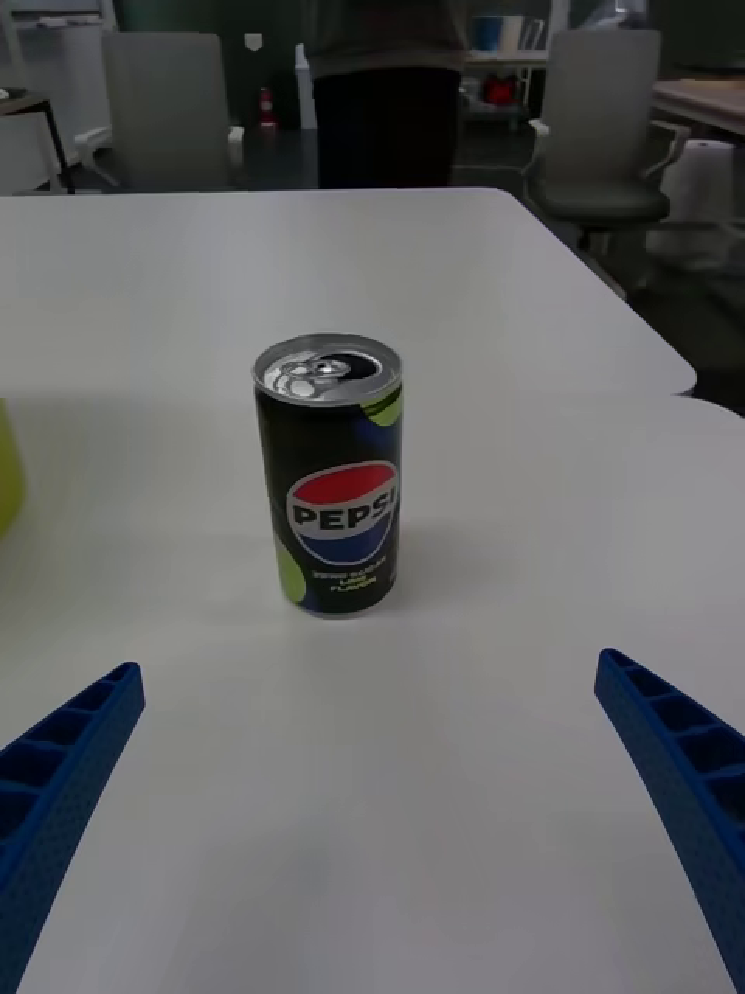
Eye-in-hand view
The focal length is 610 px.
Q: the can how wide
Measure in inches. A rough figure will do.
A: To fit around the can, the fingers should spread 2 inches.
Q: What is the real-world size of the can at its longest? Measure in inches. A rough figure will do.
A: The longest visible dimension of the can is 4 inches.
